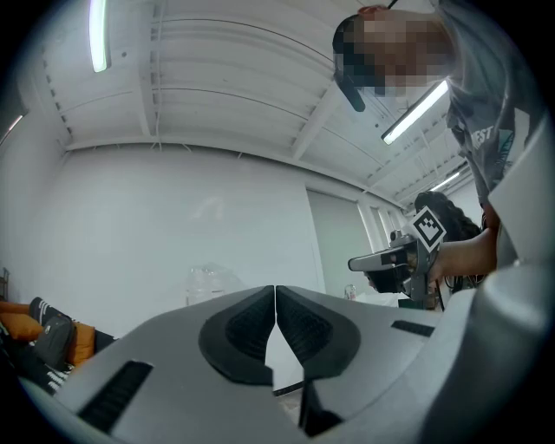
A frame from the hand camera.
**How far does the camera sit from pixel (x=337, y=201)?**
222 cm.

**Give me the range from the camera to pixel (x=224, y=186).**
The camera is 129 cm from pixel (x=224, y=186).

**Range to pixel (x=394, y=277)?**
Roughly 19 cm from the viewpoint.

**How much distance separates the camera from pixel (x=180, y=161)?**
Approximately 120 cm.

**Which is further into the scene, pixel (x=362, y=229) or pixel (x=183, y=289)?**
Pixel (x=362, y=229) is further.

